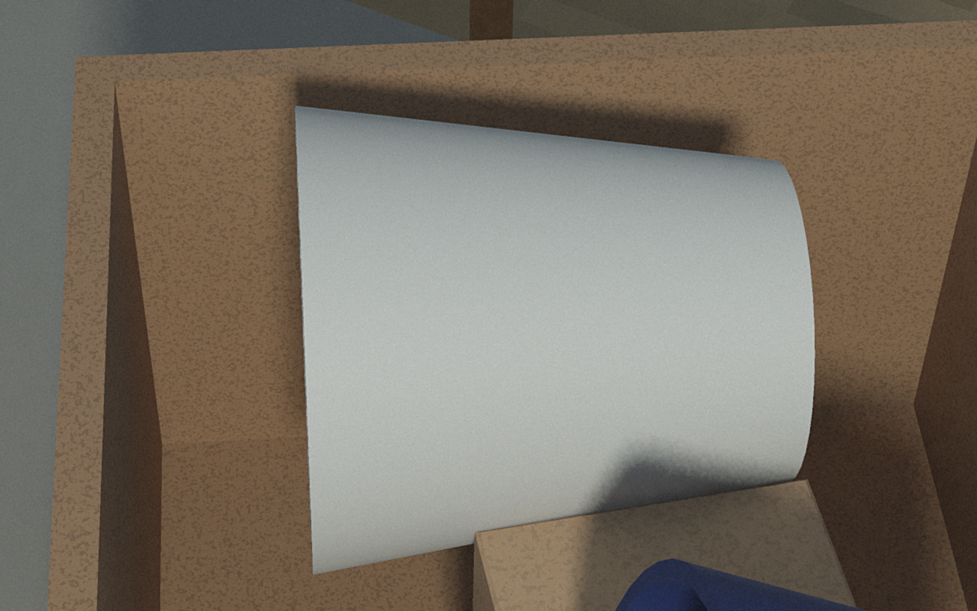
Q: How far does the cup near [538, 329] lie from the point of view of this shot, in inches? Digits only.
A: 16.3
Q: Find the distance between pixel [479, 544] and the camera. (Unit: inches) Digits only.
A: 17.0
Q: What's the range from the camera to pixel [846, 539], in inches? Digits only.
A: 21.7
